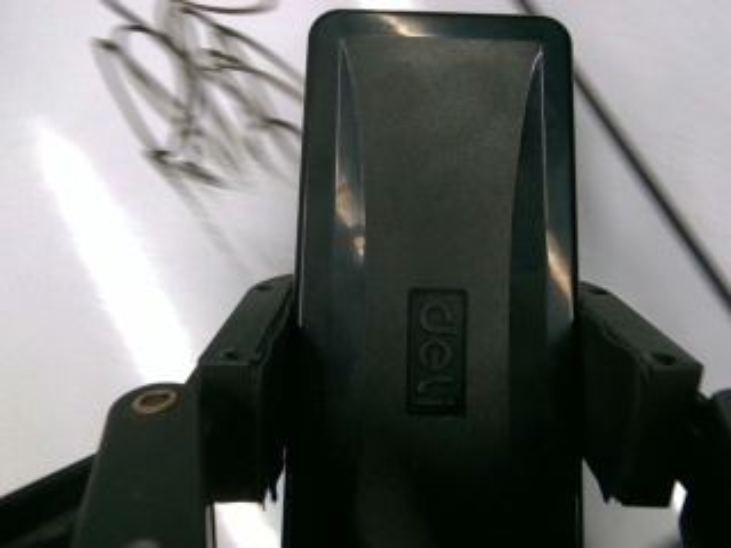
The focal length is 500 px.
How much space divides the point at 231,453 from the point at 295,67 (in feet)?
0.308

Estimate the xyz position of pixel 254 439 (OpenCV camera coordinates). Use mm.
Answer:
(-14, 21, 62)

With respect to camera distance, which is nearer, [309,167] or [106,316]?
[309,167]

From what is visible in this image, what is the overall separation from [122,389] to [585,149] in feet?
0.399

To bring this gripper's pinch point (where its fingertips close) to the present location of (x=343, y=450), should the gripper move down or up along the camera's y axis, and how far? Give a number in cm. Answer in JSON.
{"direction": "down", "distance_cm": 1.9}

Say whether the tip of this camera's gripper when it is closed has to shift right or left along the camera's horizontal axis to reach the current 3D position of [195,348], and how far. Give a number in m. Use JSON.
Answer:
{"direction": "left", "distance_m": 0.049}

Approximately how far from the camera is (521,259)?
0.244 feet

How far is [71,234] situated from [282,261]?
50mm

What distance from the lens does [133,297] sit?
0.115 m

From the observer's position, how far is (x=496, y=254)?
0.074 meters

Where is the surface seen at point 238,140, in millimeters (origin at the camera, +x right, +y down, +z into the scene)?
(-30, -32, 119)

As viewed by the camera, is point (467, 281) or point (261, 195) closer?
point (467, 281)

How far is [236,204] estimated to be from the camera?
0.384 ft

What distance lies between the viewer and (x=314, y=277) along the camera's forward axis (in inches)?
2.98

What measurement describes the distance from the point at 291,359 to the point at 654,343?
0.165 ft

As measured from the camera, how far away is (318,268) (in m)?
0.076

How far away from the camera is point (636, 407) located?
0.199ft

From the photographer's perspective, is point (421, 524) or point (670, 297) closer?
point (421, 524)

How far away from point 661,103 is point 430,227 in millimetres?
88

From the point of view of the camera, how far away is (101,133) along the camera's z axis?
120mm

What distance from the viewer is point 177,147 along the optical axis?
4.69 inches

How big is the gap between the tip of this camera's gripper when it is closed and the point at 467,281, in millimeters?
39

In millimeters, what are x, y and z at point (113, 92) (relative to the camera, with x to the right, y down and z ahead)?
(-61, -44, 121)

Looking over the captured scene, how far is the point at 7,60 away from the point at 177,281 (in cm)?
7.1

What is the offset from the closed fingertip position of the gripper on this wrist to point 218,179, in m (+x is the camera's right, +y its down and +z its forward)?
(-0.046, -0.029, 0.006)
